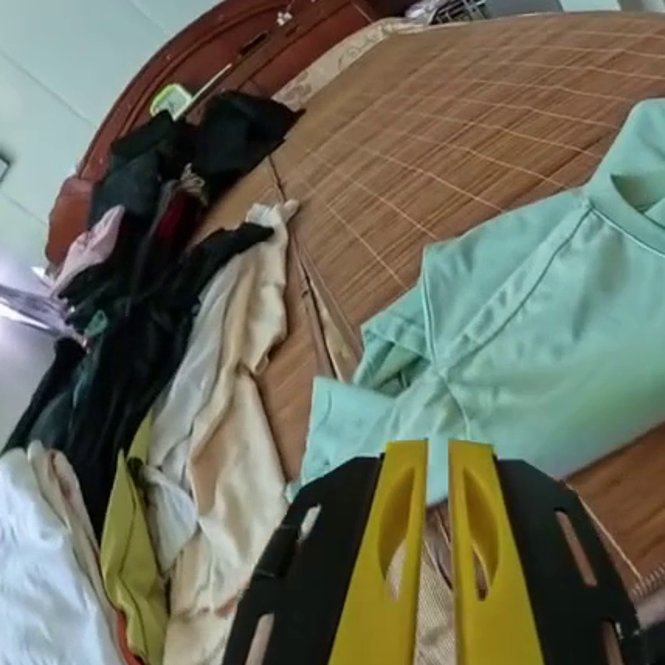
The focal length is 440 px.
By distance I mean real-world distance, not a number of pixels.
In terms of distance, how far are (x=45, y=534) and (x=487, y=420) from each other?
1.579 feet

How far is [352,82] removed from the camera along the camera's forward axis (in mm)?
1393

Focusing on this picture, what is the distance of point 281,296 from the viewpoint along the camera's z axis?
604 millimetres

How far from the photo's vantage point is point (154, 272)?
4.234 feet

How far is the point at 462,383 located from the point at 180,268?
677 millimetres

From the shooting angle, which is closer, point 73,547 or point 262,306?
point 73,547

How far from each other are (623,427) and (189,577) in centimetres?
40.8

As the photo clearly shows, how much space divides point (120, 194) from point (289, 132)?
59.2 centimetres

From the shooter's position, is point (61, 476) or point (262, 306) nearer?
point (61, 476)

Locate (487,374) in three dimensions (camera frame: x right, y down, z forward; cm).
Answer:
(9.4, 2.3, 25.6)

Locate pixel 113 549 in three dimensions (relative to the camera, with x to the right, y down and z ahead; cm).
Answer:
(-24.0, 20.6, 39.8)

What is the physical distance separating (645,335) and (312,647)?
0.735 feet

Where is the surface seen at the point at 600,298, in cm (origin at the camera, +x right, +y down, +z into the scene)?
(15.4, -2.8, 22.9)

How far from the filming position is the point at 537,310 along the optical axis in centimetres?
26.0

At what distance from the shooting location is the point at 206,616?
32.4 cm

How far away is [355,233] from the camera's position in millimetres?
587

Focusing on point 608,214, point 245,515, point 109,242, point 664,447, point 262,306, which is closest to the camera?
point 664,447

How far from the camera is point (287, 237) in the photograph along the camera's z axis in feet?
2.41

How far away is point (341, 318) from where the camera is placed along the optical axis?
0.48 m

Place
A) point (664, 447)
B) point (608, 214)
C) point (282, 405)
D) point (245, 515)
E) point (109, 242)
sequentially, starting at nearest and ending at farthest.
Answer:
1. point (664, 447)
2. point (608, 214)
3. point (245, 515)
4. point (282, 405)
5. point (109, 242)

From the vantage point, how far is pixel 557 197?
338 millimetres

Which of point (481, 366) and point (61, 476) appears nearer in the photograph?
point (481, 366)

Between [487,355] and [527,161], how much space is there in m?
0.29
